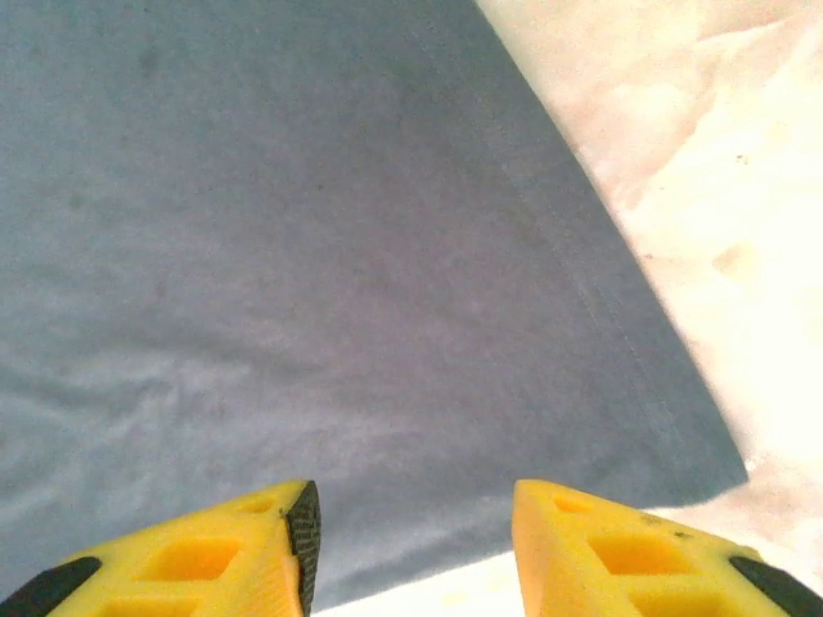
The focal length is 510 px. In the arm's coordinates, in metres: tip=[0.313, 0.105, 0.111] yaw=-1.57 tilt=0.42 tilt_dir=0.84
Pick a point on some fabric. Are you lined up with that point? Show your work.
Fabric: at (310, 244)
Spot straight below the gripper: (499, 361)
Gap right in the picture ≈ -0.077 m
Gap up in the picture ≈ 0.043 m
Picture right, in the arm's axes = (cos(yaw), sin(yaw)) = (cos(-1.57), sin(-1.57)) = (0.001, -1.000)
Picture up, in the arm's axes = (-sin(yaw), cos(yaw)) = (1.000, 0.001)
Move = gap right × picture right + gap up × picture up = -0.077 × (0.001, -1.000) + 0.043 × (1.000, 0.001) = (0.043, 0.077) m
Goal = tip + move = (0.313, 0.105) + (0.043, 0.077) = (0.356, 0.182) m
Length of the move = √(0.043² + 0.077²) = 0.088 m
Lined up (within 0.02 m)? 0.088 ≥ 0.02, so no
